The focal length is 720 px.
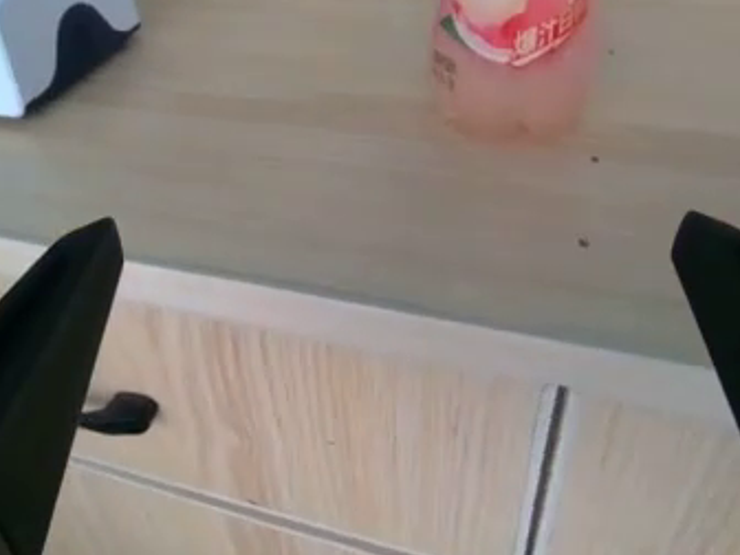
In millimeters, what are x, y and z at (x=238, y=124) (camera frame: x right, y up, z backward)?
(-60, 71, -332)

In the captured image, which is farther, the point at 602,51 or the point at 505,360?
the point at 602,51

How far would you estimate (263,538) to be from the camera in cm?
39.2

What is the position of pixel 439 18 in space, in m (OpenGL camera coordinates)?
(0.027, 0.102, -0.284)

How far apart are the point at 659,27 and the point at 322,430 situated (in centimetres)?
27.1

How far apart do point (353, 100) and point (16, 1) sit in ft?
0.514

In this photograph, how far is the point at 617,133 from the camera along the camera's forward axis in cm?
31.0

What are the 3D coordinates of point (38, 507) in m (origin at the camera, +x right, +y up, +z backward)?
(-0.040, -0.028, -0.087)

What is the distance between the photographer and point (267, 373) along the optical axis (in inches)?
11.11

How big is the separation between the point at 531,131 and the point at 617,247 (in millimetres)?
68

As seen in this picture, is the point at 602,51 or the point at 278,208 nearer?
the point at 278,208

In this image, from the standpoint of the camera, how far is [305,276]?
25.3 centimetres

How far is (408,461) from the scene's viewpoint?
0.298 meters

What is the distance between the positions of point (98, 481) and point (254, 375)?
0.604ft

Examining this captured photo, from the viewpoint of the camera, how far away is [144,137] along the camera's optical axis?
1.074ft

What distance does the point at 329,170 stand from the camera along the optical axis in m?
0.300

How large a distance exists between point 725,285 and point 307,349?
6.97 inches

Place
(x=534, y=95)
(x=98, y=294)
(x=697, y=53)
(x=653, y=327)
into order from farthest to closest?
(x=697, y=53) > (x=534, y=95) > (x=653, y=327) > (x=98, y=294)

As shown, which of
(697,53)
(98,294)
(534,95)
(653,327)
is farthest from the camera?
(697,53)

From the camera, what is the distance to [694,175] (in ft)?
0.940

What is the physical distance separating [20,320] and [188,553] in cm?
39.4

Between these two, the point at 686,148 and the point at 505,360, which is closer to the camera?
the point at 505,360

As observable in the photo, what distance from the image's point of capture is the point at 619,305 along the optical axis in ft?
0.780
